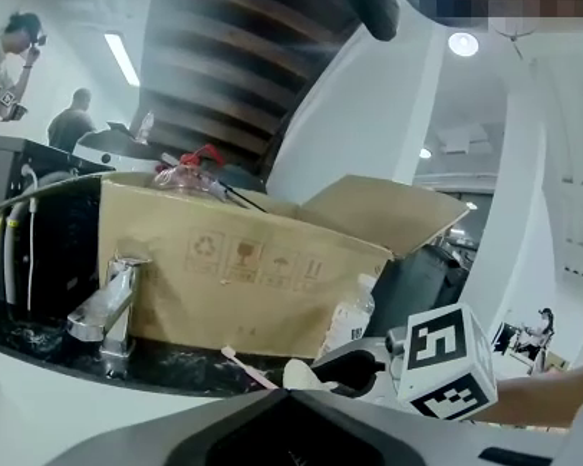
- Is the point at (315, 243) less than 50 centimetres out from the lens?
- Yes
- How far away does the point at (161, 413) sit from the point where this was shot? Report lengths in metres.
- 0.184 metres
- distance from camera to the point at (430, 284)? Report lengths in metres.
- 0.959 metres
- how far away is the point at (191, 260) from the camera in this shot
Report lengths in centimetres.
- 31.1 centimetres
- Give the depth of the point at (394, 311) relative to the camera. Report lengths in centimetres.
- 86.5 centimetres
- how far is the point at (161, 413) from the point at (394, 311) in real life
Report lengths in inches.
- 36.8 inches
